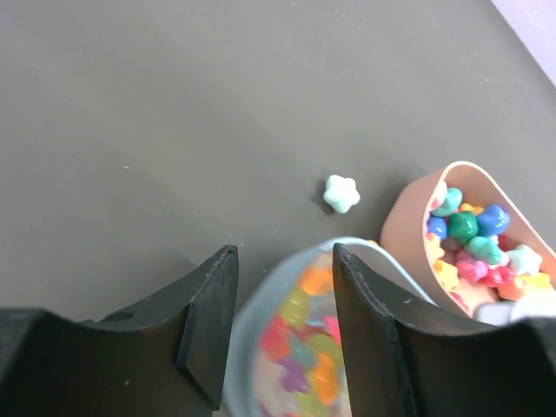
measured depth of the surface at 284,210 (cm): 20
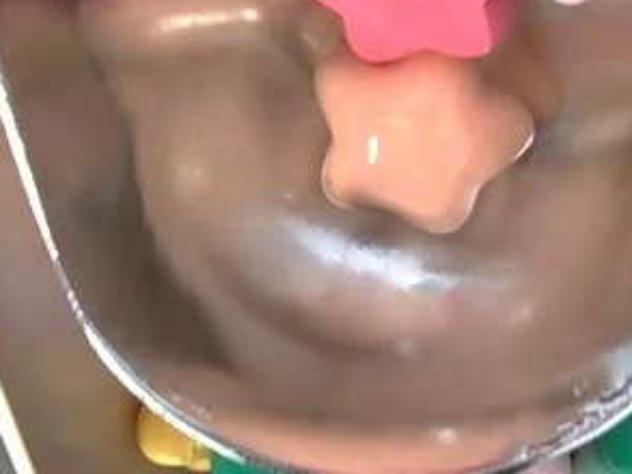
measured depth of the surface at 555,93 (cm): 10
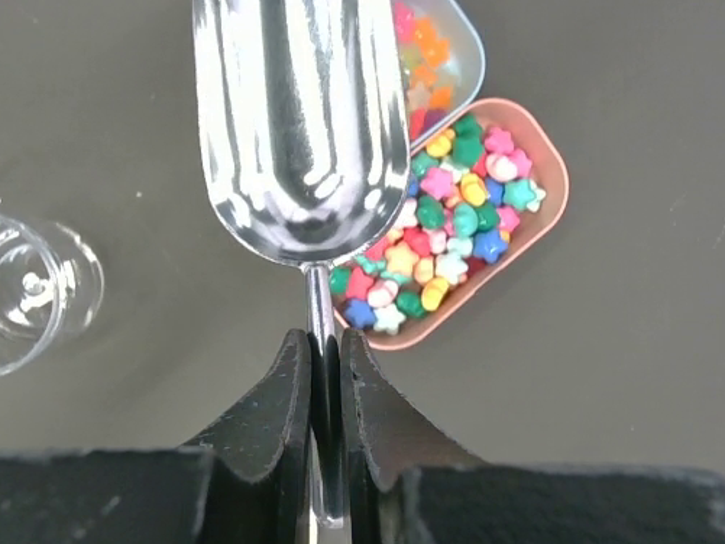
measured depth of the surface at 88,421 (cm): 37
